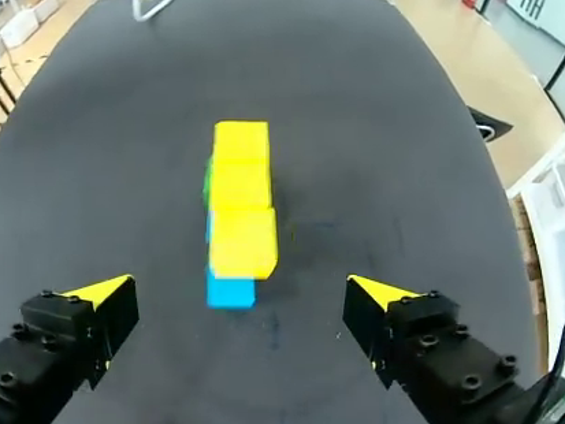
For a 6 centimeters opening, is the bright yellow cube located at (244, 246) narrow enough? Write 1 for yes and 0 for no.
1

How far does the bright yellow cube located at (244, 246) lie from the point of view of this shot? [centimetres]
13.8

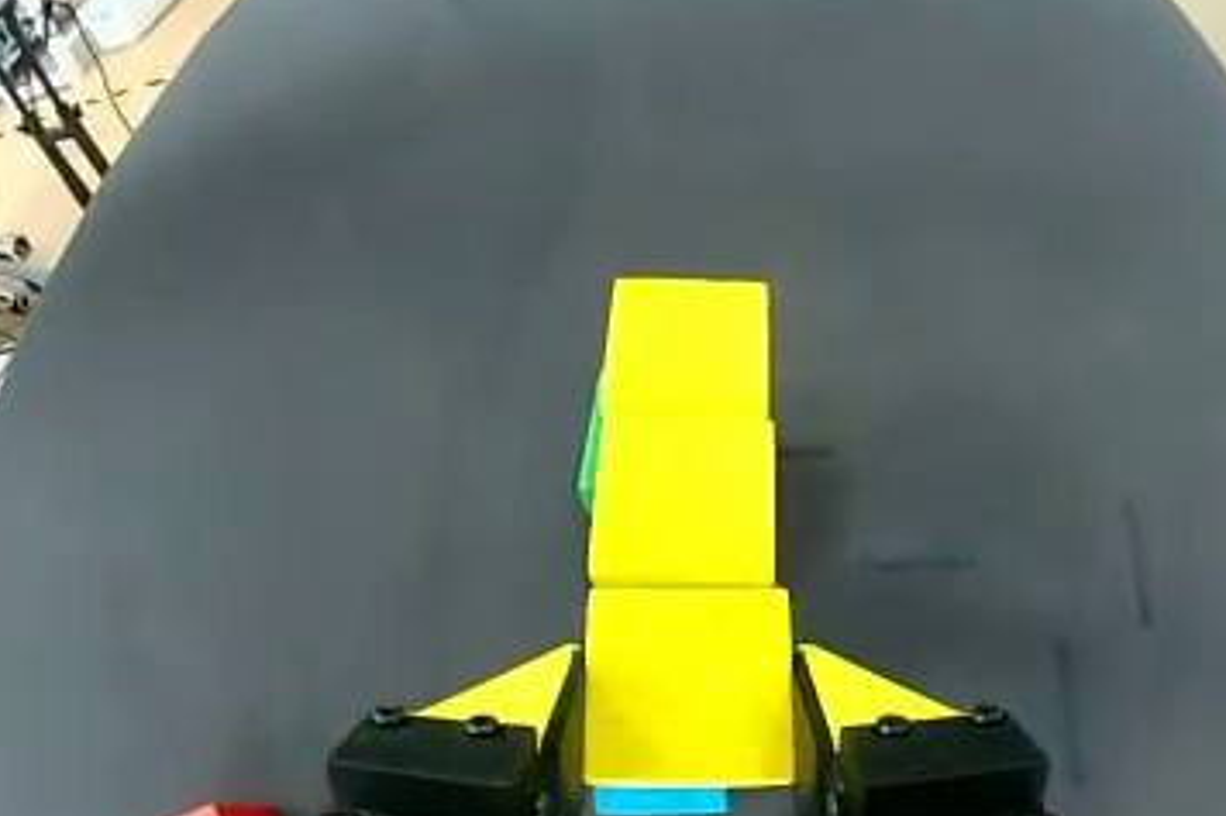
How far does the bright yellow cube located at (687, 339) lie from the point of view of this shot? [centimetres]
12.4

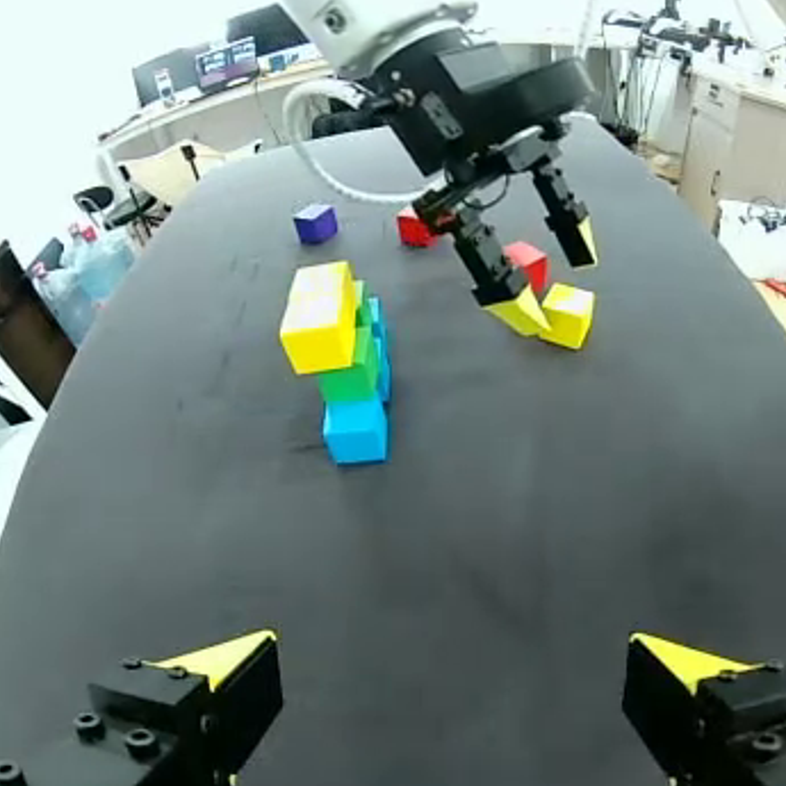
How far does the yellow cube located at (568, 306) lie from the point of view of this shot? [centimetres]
30.4

